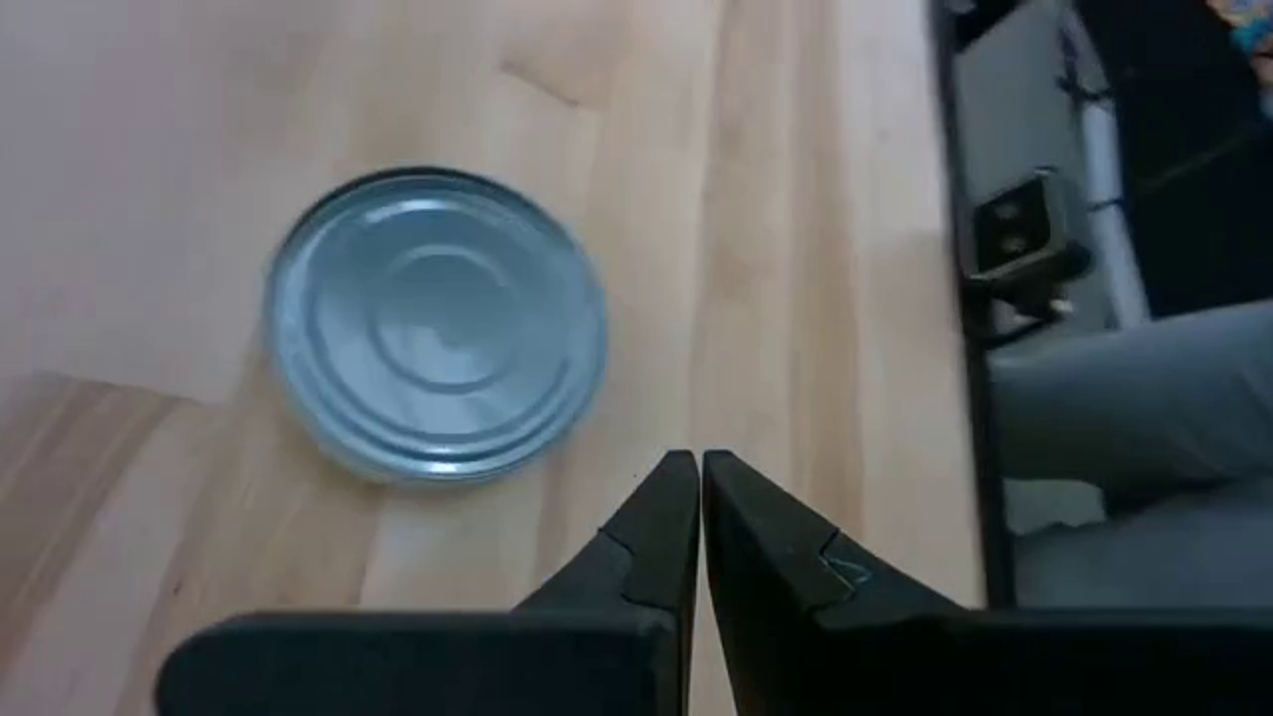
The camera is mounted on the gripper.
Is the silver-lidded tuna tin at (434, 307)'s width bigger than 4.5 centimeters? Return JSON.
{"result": true}

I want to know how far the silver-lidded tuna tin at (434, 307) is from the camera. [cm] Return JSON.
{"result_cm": 16.7}

